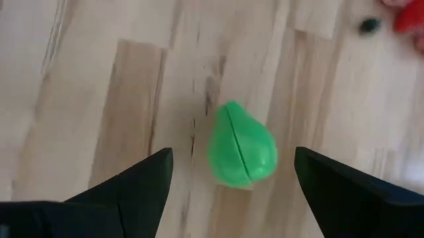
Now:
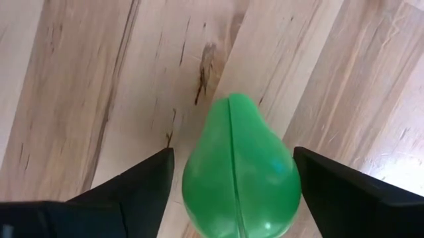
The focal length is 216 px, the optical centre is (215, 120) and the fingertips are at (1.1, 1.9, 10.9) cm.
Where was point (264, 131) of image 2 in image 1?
[252, 120]
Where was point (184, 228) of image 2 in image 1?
[213, 198]
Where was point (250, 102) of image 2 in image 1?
[239, 105]
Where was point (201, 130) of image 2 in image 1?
[212, 130]
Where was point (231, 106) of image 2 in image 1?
[228, 109]
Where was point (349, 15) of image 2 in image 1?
[288, 46]
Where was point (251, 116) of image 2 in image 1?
[241, 111]
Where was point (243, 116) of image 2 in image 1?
[236, 112]
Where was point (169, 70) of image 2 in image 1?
[187, 96]
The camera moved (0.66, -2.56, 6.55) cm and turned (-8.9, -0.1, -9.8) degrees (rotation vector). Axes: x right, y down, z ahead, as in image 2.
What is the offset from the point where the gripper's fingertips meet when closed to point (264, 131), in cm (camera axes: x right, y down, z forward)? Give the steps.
In image 1: (252, 120)
Lens distortion: small
Corrected for the turn = (252, 120) rotated by (8.9, 0.1, 9.8) degrees = (255, 93)
Parallax in y = 93 - 131 = -38 px
Pixels from centre = 93 - 120 = -27 px
Depth = (focal length × move down - pixels from centre × move ahead) / parallax = (216 × (-2.56) - (-27) × 6.55) / (-38) = (-552.96 - (-176.85)) / (-38) = -376.11 / (-38) = 9.9 cm
Right of the camera = (x - centre x) × depth / focal length = (264 - 215) × 9.9 / 216 = 2.2 cm
Down from the camera = (y - centre y) × depth / focal length = (131 - 120) × 9.9 / 216 = 0.5 cm
Offset = (right, down, depth) - fingertips = (2.2, 0.5, 9.9) - (1.1, 1.9, 10.9) = (1.1, -1.4, -1.0) cm
Between the fingers? maybe
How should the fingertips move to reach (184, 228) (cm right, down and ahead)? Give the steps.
In image 1: (213, 198)
Lens distortion: small
Corrected for the turn = (213, 198) rotated by (8.9, 0.1, 9.8) degrees = (204, 161)
Parallax in y = 161 - 228 = -67 px
Pixels from centre = 161 - 120 = 41 px
Depth = (focal length × move down - pixels from centre × move ahead) / parallax = (216 × (-2.56) - 41 × 6.55) / (-67) = (-552.96 - 268.55) / (-67) = -821.51 / (-67) = 12.3 cm
Right of the camera = (x - centre x) × depth / focal length = (184 - 215) × 12.3 / 216 = -1.8 cm
Down from the camera = (y - centre y) × depth / focal length = (228 - 120) × 12.3 / 216 = 6.2 cm
Offset = (right, down, depth) - fingertips = (-1.8, 6.2, 12.3) - (1.1, 1.9, 10.9) = (-2.9, 4.3, 1.4) cm
Between the fingers? no
